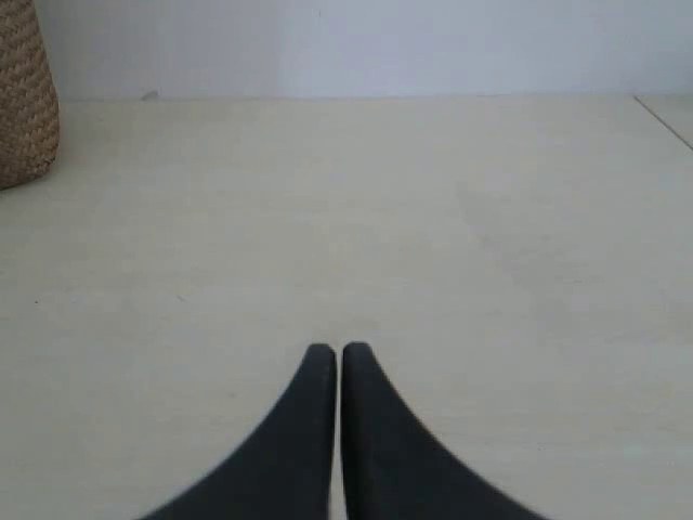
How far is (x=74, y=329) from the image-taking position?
344 mm

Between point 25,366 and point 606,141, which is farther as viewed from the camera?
point 606,141

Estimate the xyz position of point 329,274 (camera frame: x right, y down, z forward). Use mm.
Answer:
(-11, 27, 381)

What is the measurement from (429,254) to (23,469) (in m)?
0.277

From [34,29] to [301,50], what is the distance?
265mm

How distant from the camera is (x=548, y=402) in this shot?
290 mm

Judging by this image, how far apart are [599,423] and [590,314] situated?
8.2cm

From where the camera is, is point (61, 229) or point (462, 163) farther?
point (462, 163)

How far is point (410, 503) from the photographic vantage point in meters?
0.062

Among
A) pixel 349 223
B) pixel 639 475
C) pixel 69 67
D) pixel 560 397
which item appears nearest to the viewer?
pixel 639 475

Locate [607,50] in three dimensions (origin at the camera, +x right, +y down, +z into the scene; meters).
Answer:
(0.297, -0.211, 0.608)

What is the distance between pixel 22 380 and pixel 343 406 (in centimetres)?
28.7

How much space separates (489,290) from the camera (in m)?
0.362

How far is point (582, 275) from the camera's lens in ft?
1.221

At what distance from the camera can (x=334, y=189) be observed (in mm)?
477

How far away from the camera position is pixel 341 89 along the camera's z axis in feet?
2.100

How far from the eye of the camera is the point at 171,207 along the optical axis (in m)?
0.459

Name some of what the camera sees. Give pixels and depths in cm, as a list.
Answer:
- wicker basket (23,98): 46.5 cm
